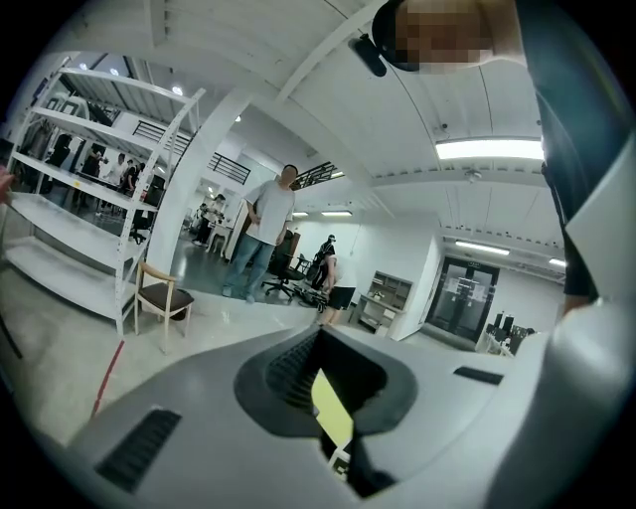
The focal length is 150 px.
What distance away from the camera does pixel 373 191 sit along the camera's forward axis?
2461 millimetres

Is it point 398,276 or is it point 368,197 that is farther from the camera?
point 368,197

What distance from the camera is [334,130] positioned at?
65.42 inches

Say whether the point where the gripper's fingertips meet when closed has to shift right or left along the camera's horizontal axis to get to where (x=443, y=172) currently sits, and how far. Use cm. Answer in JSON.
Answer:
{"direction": "right", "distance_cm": 163.8}

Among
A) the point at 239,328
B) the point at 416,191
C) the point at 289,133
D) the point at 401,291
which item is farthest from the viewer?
the point at 289,133

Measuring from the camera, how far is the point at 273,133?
4397mm

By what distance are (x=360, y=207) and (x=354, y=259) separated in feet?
4.634

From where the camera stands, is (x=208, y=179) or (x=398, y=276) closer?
(x=398, y=276)

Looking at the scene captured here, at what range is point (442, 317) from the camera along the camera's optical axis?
3.606 m

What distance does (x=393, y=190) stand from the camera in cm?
245.1

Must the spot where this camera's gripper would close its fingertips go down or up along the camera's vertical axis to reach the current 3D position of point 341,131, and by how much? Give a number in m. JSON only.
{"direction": "up", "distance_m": 1.664}

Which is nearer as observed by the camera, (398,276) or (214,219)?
(398,276)

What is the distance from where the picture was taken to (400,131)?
1300 mm

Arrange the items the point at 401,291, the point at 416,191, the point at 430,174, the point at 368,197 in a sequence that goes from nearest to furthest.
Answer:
the point at 430,174 < the point at 416,191 < the point at 401,291 < the point at 368,197

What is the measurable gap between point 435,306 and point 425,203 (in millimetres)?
3427

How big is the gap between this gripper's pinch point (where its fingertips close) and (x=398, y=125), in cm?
204.1

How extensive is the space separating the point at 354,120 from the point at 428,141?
89.9cm

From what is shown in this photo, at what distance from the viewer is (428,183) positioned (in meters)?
1.664

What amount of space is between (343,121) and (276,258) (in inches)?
83.82

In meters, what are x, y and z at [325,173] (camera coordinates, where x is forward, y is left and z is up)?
(4.059, -0.190, 2.344)

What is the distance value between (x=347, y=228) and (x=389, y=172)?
2.101 metres

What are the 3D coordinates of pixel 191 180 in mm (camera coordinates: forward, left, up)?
(1056, 1181, 680)

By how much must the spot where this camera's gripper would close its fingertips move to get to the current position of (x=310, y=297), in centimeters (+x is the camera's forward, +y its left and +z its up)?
(231.6, 14.7, -68.0)

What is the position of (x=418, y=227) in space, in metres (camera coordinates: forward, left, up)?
(2.700, -2.034, 0.541)

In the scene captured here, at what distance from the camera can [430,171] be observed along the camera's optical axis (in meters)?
1.631

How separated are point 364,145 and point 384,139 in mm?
307

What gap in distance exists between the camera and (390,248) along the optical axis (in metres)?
3.039
